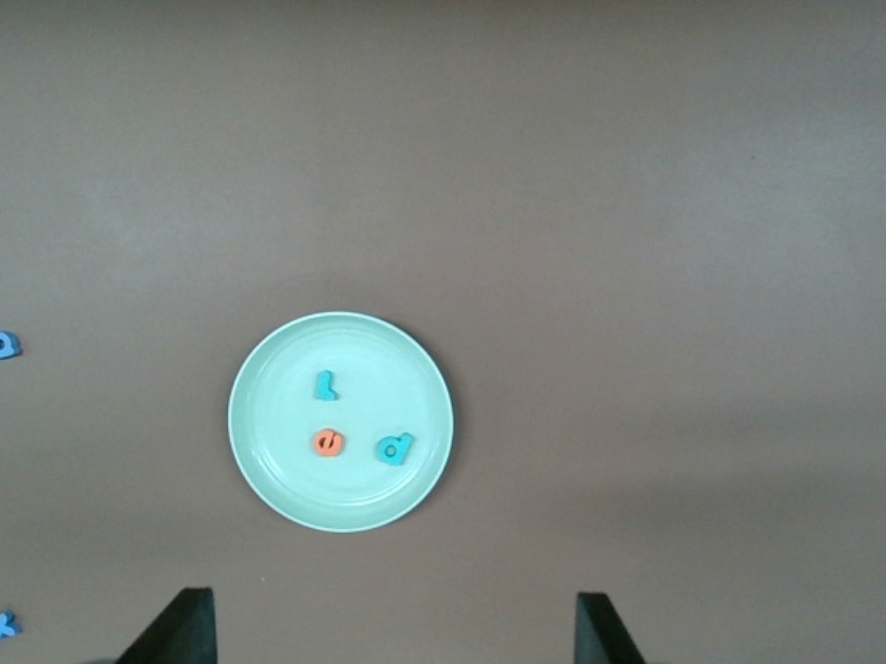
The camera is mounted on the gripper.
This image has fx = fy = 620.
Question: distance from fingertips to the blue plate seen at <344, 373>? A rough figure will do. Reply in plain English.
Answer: The blue plate seen at <344, 373> sits 40 centimeters from the gripper's fingertips.

